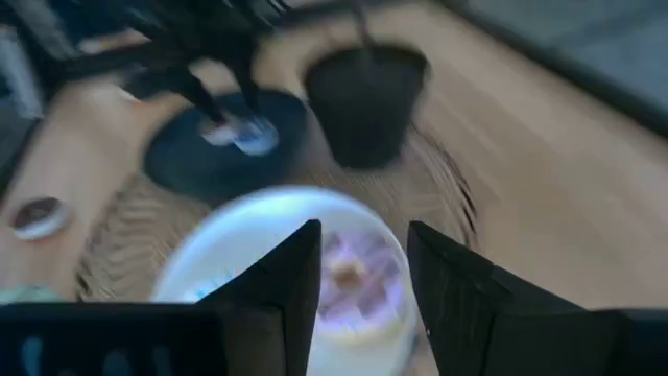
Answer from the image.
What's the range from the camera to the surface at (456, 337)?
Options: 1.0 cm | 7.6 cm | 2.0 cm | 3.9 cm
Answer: 7.6 cm
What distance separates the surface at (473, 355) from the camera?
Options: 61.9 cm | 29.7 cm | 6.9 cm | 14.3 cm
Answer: 6.9 cm
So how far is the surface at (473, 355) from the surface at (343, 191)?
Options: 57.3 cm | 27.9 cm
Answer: 27.9 cm
